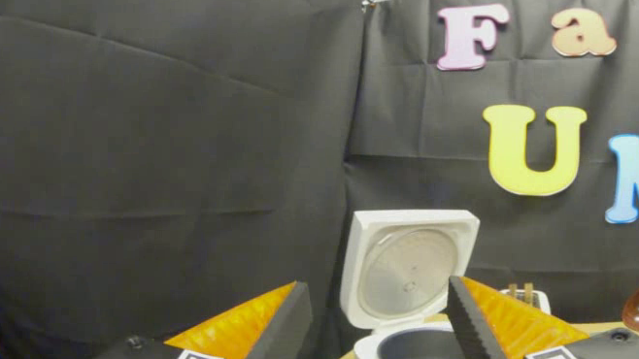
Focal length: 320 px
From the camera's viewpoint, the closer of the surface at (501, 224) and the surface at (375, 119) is the surface at (501, 224).
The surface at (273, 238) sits 0.982 metres from the camera.
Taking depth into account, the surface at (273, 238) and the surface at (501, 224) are 0.730 metres apart.
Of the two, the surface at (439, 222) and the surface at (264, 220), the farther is the surface at (264, 220).
